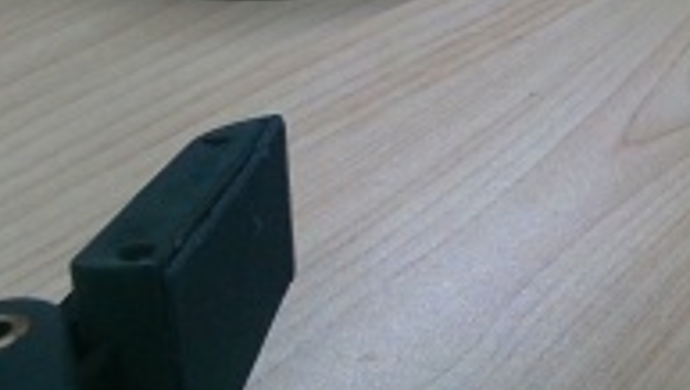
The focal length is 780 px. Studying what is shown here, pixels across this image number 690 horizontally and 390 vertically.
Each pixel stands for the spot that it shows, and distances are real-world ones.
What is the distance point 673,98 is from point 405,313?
0.316 feet

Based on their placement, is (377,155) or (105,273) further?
(377,155)

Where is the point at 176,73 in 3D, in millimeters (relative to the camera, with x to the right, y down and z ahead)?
(-42, -31, 205)

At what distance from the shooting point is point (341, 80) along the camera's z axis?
0.201 m

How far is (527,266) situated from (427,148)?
0.040 metres

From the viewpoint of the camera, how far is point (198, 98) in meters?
0.198

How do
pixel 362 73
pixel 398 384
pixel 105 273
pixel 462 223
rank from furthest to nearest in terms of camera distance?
pixel 362 73
pixel 462 223
pixel 398 384
pixel 105 273

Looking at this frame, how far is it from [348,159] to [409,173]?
15mm

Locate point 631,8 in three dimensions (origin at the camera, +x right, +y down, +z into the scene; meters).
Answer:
(0.086, -0.056, 0.220)

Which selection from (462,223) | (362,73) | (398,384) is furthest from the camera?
(362,73)

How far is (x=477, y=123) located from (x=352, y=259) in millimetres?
50

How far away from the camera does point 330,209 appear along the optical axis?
173mm

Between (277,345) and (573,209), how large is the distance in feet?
0.230

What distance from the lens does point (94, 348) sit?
0.238 ft

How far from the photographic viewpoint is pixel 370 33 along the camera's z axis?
0.701ft

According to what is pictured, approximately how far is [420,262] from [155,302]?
3.82 inches

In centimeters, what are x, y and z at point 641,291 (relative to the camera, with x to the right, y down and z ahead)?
(6.1, 2.0, 15.5)

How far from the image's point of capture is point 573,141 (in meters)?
0.184

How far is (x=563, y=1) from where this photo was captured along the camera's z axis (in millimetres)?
222

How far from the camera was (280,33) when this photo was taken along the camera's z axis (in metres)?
0.214

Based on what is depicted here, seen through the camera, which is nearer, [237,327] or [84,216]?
[237,327]

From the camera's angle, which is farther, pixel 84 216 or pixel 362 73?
pixel 362 73

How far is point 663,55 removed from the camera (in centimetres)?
20.4
